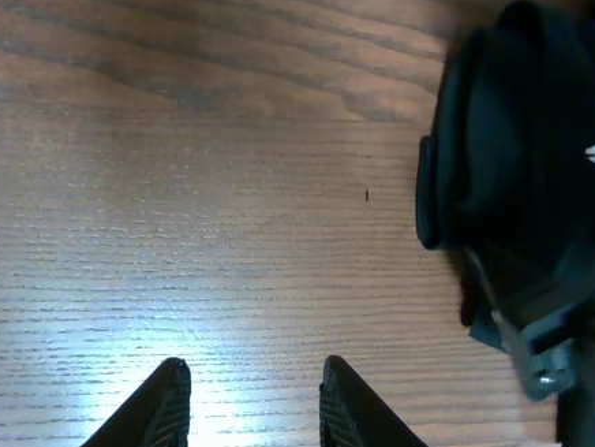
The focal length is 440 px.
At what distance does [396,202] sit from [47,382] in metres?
0.183

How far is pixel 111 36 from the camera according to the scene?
0.176 m

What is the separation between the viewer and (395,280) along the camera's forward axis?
23.5 cm

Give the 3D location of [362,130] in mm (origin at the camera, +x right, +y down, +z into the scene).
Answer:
(31, -45, 220)

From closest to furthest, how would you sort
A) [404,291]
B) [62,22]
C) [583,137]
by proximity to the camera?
[62,22]
[583,137]
[404,291]

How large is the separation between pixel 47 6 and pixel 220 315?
0.150 metres

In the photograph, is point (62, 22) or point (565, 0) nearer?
point (62, 22)

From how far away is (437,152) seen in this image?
0.227 meters

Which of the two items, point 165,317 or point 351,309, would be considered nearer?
point 165,317

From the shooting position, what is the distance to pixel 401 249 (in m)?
0.234

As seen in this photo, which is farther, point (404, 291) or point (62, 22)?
point (404, 291)

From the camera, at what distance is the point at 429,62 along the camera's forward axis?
228mm

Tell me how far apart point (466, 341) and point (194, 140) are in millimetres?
182

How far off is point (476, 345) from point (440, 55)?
0.156 meters

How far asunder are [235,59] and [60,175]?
91mm

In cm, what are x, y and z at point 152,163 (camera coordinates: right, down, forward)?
(-6.3, -2.6, 18.7)

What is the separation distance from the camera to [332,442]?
0.082m

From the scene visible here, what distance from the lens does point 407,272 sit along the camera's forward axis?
0.237 meters

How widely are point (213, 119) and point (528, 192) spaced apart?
0.484 ft

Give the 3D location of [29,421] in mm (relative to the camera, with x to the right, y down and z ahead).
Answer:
(-117, 87, 180)

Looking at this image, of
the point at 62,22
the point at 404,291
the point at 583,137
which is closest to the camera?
the point at 62,22

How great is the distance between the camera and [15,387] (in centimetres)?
17.7

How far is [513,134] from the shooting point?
0.217 m
